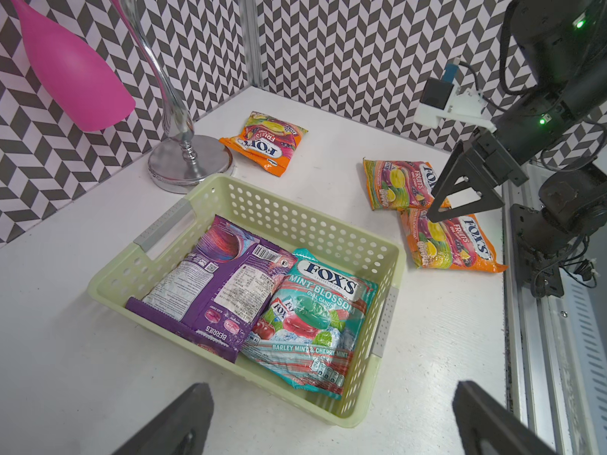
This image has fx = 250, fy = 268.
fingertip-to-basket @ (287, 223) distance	30.7 centimeters
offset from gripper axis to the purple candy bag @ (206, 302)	Left 13.1 centimeters, down 11.0 centimeters
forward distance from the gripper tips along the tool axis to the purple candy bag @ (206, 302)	17.5 centimeters
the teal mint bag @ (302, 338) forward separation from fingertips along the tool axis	16.4 centimeters
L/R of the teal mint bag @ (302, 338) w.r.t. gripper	Left
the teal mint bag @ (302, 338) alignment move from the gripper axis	Left 1.7 centimeters, down 15.2 centimeters
